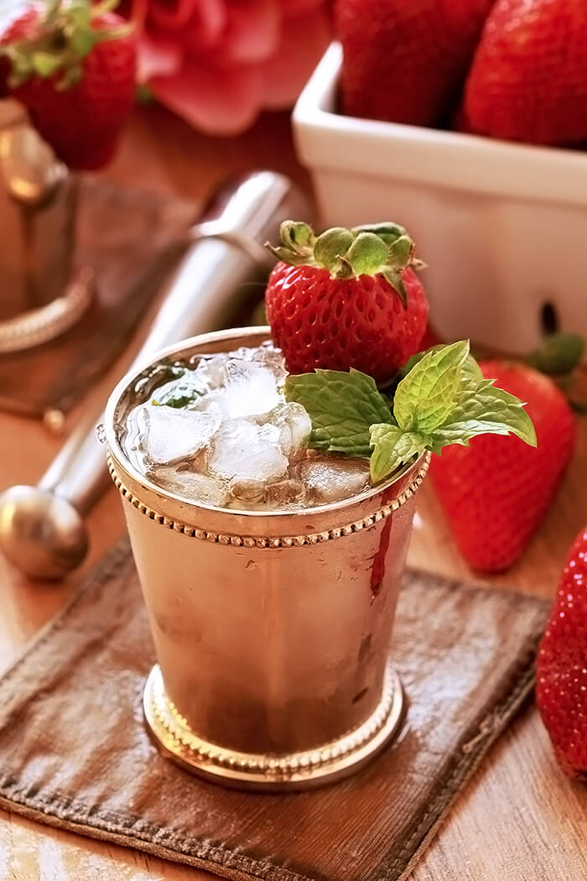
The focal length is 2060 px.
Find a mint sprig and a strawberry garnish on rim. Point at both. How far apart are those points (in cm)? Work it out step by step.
Mint sprig: pixel (412, 410), depth ≈ 47.1 cm
Strawberry garnish on rim: pixel (345, 298), depth ≈ 47.3 cm
Offset across the image ≈ 3.0 cm
Depth offset = 47.3 − 47.1 = 0.2 cm
Distance = √(offset across the image² + depth offset²) = √(3.0² + 0.2²) = 3.0 cm
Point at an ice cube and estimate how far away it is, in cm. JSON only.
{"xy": [177, 432], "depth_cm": 48.4}
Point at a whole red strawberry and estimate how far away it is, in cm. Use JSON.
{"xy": [506, 472], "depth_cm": 58.1}
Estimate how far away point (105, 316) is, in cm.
69.5
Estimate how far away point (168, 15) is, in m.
0.737
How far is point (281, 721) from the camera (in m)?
0.507
